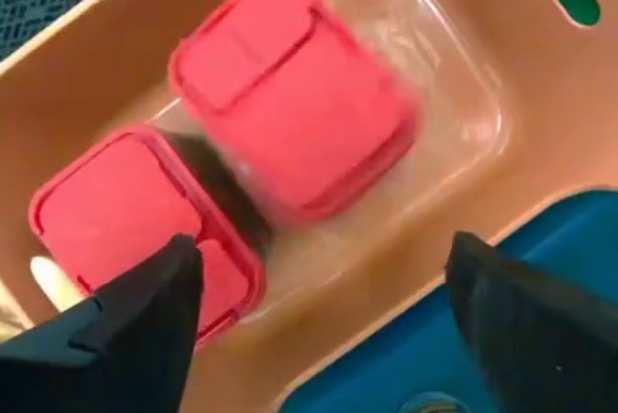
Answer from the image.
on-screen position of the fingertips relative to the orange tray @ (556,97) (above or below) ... below
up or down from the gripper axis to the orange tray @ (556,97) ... up
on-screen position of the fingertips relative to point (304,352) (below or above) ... above
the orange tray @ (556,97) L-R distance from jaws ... right by 0.100 m
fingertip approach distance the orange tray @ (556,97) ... 0.091 m
